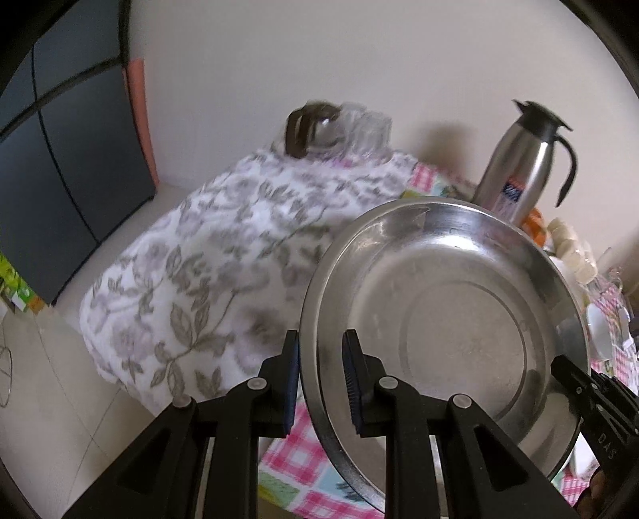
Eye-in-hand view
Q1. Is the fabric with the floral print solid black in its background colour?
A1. No, the background of the floral fabric is white.

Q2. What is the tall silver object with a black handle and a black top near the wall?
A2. A metal vacuum flask or jug

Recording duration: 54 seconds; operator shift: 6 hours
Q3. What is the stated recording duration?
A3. 54 seconds

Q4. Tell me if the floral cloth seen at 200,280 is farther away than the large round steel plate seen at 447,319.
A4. yes

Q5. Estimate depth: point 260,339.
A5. 236 mm

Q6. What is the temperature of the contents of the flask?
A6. The photo does not show the temperature of anything inside the flask.

